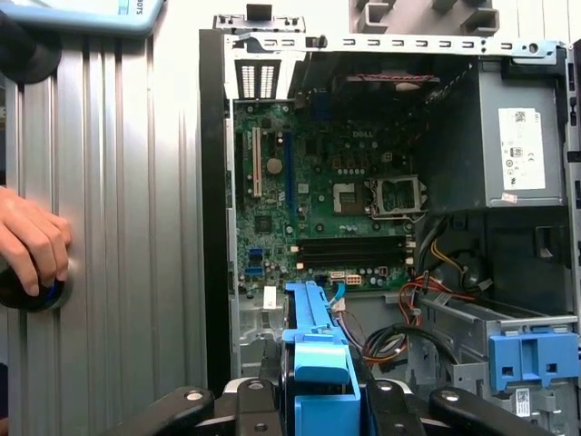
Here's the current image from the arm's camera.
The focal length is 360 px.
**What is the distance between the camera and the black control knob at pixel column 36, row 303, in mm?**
408 millimetres

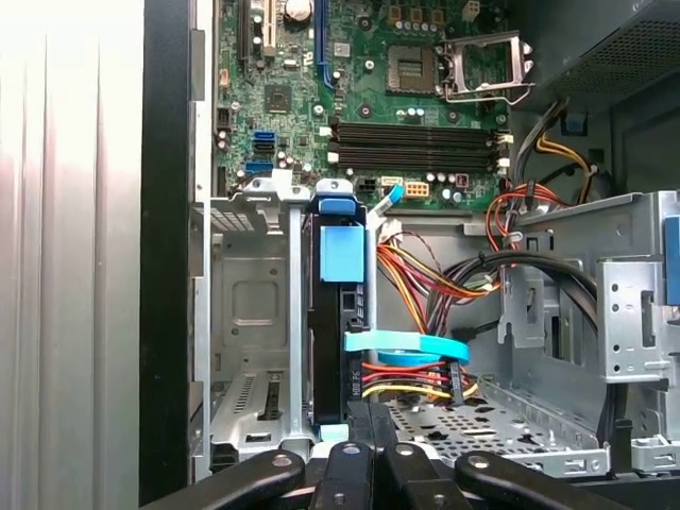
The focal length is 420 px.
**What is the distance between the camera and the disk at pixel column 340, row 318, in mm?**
200 millimetres

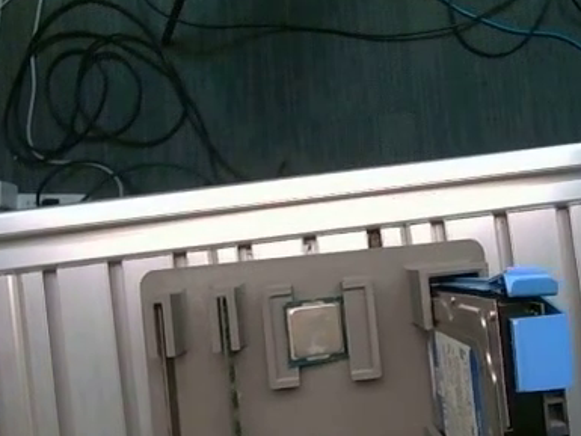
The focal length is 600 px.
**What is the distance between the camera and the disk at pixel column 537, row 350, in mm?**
199 millimetres

